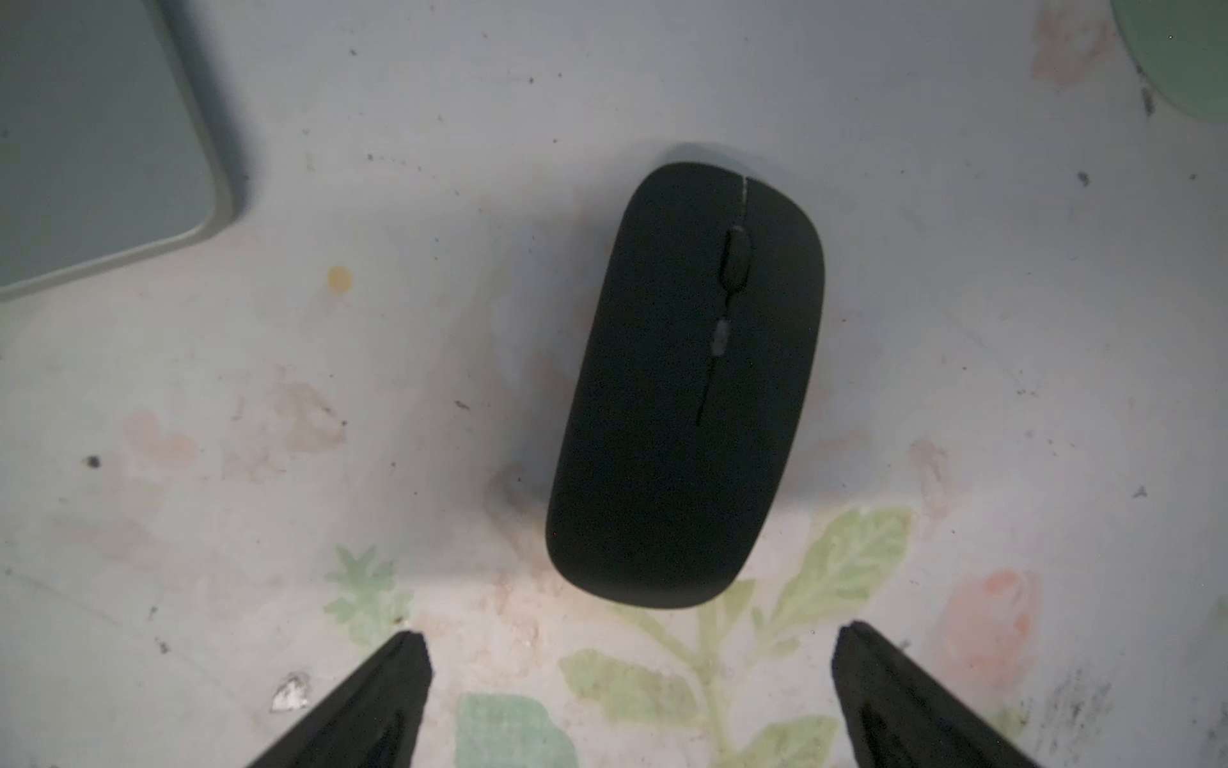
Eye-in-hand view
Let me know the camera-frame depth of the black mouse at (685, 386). The camera is 10.6 centimetres from the black mouse at (685, 386).
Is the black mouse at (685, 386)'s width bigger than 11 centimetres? No
